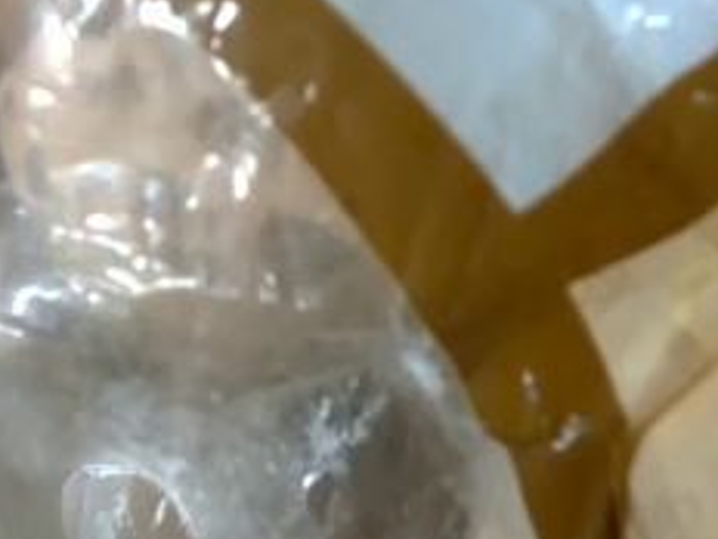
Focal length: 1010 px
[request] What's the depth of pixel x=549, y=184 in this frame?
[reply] I'd estimate 16.1 cm.
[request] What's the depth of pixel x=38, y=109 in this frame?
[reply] I'd estimate 13.2 cm.
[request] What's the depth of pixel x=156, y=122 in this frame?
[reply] I'd estimate 13.1 cm.
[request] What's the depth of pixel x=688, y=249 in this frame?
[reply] I'd estimate 16.2 cm.
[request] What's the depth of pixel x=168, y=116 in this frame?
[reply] I'd estimate 13.2 cm.
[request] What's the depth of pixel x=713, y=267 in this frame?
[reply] I'd estimate 16.3 cm.
